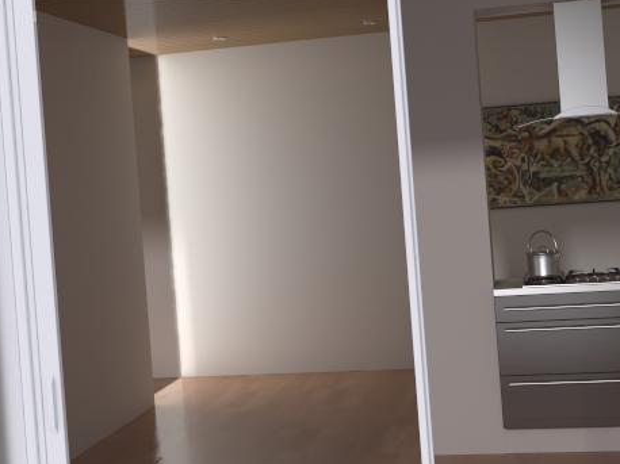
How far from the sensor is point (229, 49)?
32.2ft

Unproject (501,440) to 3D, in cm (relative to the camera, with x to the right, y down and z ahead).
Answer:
(104, 114, 668)

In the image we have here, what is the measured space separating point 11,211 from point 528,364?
149 inches

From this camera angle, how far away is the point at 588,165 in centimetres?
936

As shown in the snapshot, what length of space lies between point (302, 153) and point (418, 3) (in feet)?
10.7

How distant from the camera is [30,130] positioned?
3440 millimetres

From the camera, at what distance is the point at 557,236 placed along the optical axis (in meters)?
9.45

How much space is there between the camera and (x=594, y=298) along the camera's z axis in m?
6.47

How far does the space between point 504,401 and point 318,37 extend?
4.00m

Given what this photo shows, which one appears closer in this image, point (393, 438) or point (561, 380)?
point (561, 380)

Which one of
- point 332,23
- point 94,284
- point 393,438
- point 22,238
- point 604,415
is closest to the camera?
point 22,238

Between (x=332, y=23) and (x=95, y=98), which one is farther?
(x=332, y=23)

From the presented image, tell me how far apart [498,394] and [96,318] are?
266 centimetres

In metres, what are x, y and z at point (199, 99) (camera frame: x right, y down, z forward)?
(-0.92, -1.10, 9.88)

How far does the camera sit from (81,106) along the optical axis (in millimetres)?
7699

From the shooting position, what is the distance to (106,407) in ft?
25.7

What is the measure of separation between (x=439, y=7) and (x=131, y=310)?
3235 mm

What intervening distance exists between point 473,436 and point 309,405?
196 centimetres

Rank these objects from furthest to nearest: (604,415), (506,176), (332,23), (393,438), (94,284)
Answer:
(506,176) > (332,23) > (94,284) > (393,438) > (604,415)

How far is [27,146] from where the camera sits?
11.3 ft

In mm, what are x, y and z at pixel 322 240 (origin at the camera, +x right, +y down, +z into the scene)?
(100, 64, 9765)

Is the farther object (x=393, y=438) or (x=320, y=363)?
(x=320, y=363)

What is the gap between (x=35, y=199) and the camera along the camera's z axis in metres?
3.45
